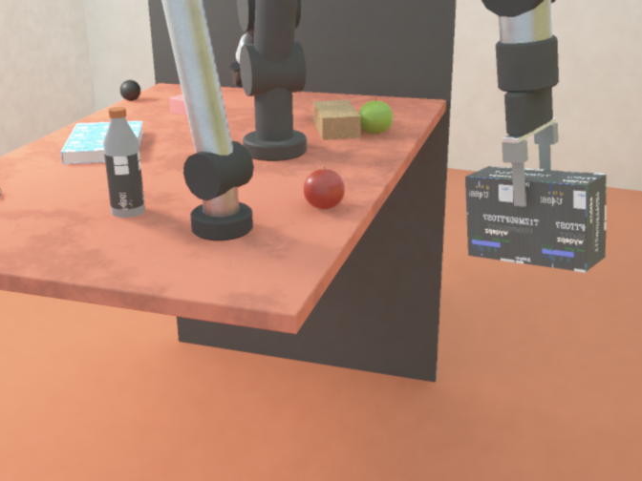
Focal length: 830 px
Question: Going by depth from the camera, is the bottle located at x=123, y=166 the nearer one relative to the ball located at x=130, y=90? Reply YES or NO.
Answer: YES

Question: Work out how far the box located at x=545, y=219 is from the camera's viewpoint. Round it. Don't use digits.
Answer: one hundred two centimetres

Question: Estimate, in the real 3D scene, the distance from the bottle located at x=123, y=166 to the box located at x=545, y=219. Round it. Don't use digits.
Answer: seventy-four centimetres

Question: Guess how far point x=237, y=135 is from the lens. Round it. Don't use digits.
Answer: one hundred ninety-two centimetres

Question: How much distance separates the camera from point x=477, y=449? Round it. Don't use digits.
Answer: two hundred twenty-five centimetres

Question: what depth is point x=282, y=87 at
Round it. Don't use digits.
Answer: one hundred seventy-one centimetres

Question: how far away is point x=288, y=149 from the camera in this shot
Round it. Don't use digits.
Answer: one hundred seventy-three centimetres

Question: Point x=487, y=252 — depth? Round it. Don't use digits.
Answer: one hundred nine centimetres

